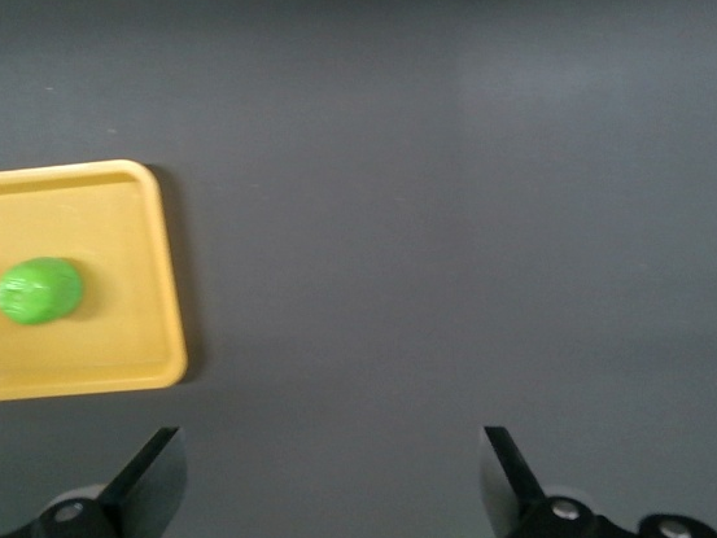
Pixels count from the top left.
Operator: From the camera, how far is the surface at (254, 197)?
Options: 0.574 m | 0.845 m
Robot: 0.574 m
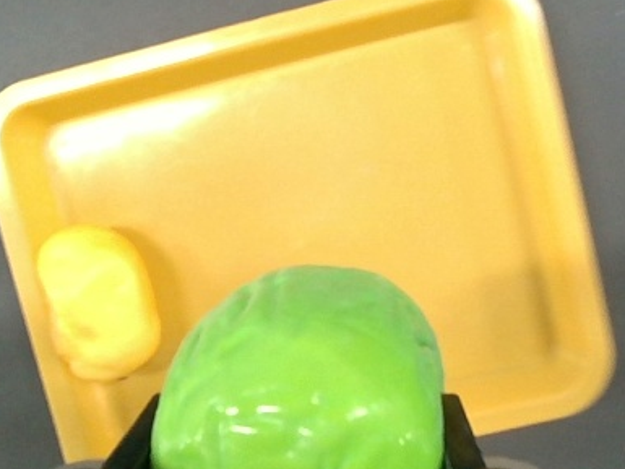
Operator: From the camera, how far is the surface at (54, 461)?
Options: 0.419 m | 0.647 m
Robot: 0.419 m
